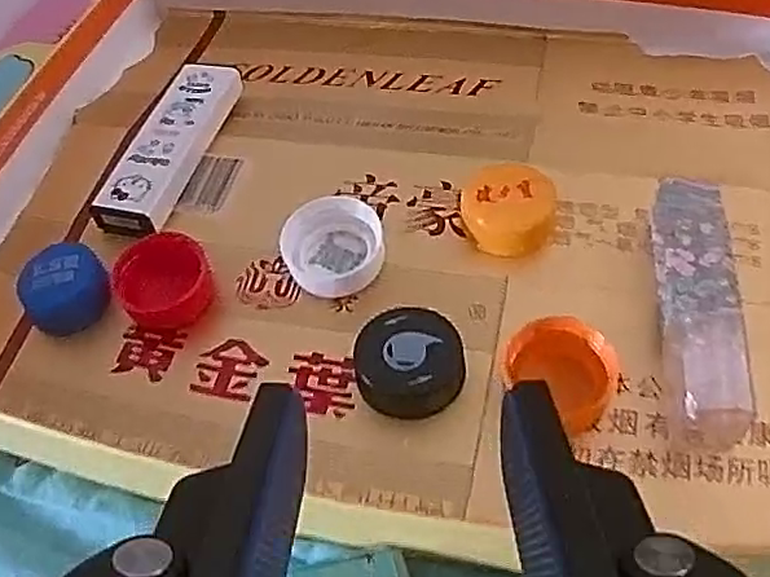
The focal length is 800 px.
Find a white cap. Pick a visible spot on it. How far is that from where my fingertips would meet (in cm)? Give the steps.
Where the fingertips would meet: pixel (415, 418), depth ≈ 12.9 cm
White cap: pixel (331, 249), depth ≈ 24.3 cm
Forward = object depth − fingertip depth = 24.3 − 12.9 = 11.4 cm
Right of the fingertips ≈ -2.5 cm
Down from the fingertips ≈ -2.1 cm
Straight-line distance = √(forward² + right² + down²) = √(11.4² + (-2.5)² + (-2.1)²) = 11.9 cm
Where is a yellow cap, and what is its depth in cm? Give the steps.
Location: (510, 210)
Edge pixels: (458, 211), (557, 211)
Apparent span = 557 − 458 = 99 px
Real span ≈ 3.0 cm
Depth = focal length × real span ÷ apparent span = 800 × 3.0 ÷ 99 = 24.2 cm
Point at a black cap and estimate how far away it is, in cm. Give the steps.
Location: (409, 361)
Edge pixels: (404, 307), (415, 421)
Apparent span = √((415 − 404)² + (421 − 307)²) = 115 px
Real span ≈ 3.1 cm
Depth = focal length × real span ÷ apparent span = 800 × 3.1 ÷ 115 = 21.6 cm
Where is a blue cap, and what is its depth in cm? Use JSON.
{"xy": [64, 290], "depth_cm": 23.1}
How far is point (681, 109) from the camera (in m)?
0.29
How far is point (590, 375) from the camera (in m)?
0.21
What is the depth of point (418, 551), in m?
0.17
